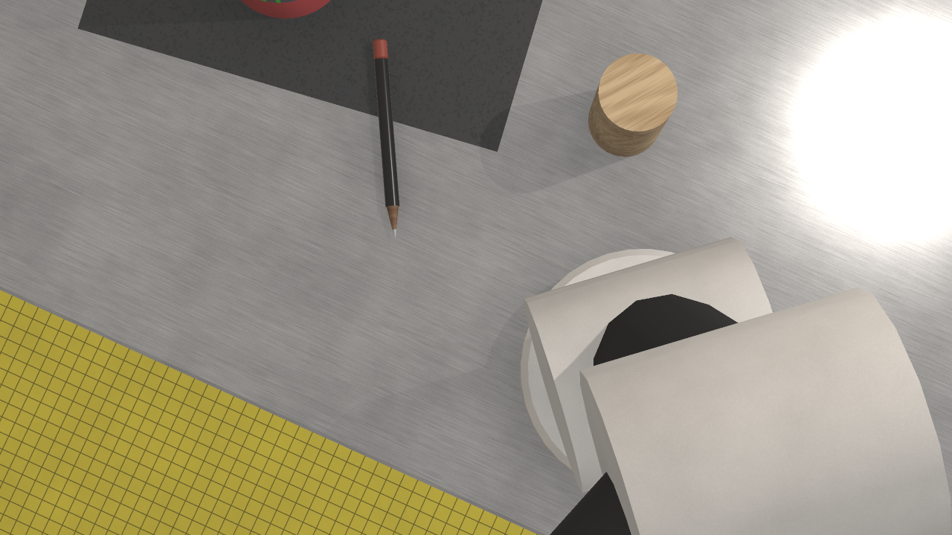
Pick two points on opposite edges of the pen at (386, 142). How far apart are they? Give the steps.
True span ≈ 11.7 cm
Edge pixels: (379, 38), (394, 236)
Span in pixels = sqrt((394 - 379)^2 + (236 - 38)^2) = 199 px
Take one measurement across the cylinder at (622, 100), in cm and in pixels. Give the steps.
True span ≈ 4.2 cm
Edge pixels: (597, 88), (666, 122)
Span in pixels = sqrt((666 - 597)^2 + (122 - 88)^2) = 77 px
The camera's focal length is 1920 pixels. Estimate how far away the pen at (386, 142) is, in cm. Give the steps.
Distance from the camera = focal length * true span / span in pixels = 1920 * 11.7 / 199 = 112.9 cm
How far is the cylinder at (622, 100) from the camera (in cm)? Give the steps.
Distance from the camera = focal length * true span / span in pixels = 1920 * 4.2 / 77 = 104.7 cm
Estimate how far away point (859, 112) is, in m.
1.133
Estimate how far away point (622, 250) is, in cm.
112.4
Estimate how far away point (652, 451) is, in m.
0.701
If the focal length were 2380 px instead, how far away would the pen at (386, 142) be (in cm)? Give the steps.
Distance from the camera = focal length * true span / span in pixels = 2380 * 11.7 / 199 = 139.9 cm
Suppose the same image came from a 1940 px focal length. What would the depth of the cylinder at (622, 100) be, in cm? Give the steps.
Distance from the camera = focal length * true span / span in pixels = 1940 * 4.2 / 77 = 105.8 cm
